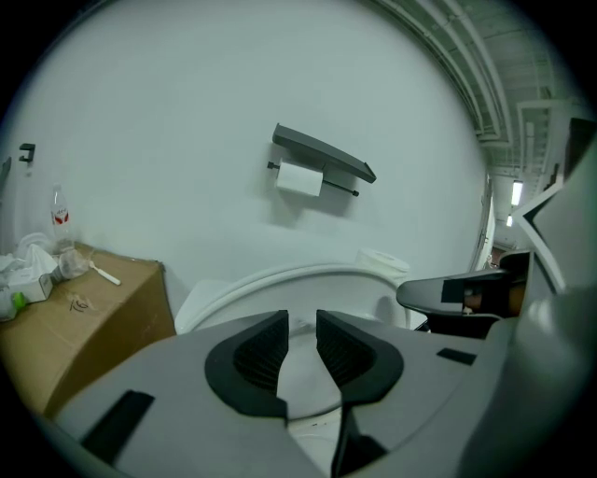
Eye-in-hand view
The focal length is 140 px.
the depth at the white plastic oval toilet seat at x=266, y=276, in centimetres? 12.2 cm
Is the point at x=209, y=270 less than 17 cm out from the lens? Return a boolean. False
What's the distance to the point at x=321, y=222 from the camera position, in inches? 17.1 in
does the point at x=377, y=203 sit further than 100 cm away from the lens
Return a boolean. False
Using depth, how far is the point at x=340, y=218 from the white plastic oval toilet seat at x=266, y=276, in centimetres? 38.2 cm
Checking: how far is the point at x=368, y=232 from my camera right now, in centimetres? 49.6 cm
